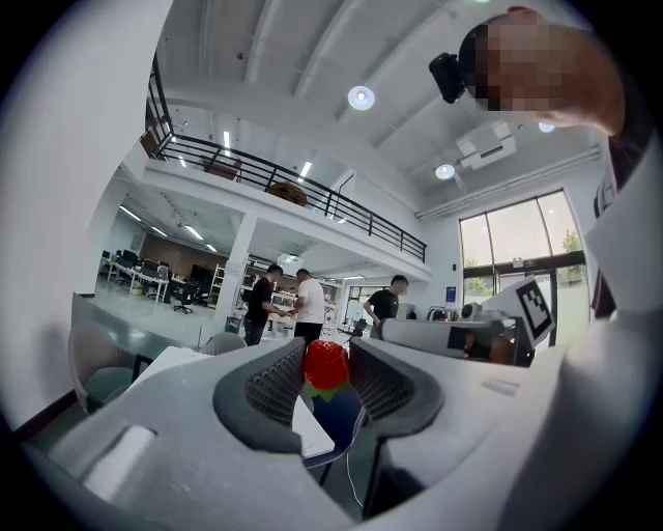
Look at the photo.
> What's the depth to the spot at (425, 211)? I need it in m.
5.14 m.
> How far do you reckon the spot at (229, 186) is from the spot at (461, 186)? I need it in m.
6.18 m.
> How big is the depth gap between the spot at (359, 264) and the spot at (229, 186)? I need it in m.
2.76 m.
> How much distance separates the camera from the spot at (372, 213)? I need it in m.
4.03 m.
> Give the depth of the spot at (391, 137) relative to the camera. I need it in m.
3.78 m.
